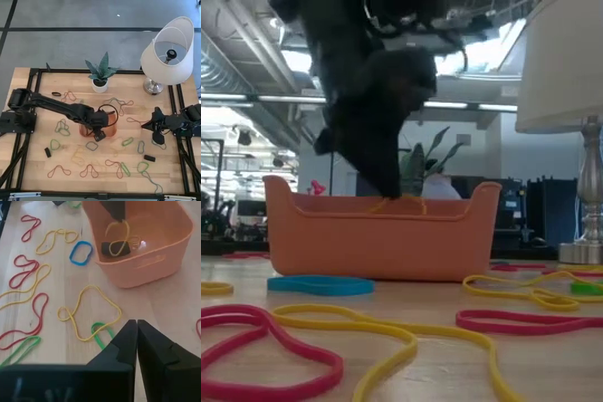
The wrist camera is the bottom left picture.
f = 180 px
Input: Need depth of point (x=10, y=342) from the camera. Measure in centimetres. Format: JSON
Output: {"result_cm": 31.7}
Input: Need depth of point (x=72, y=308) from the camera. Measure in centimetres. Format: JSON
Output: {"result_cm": 31.5}
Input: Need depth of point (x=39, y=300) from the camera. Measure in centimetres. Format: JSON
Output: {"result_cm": 34.9}
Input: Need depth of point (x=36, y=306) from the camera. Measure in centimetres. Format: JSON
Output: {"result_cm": 34.2}
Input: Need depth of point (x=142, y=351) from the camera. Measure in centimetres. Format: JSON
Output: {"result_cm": 9.0}
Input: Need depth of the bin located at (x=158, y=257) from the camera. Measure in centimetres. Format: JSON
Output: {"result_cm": 23.2}
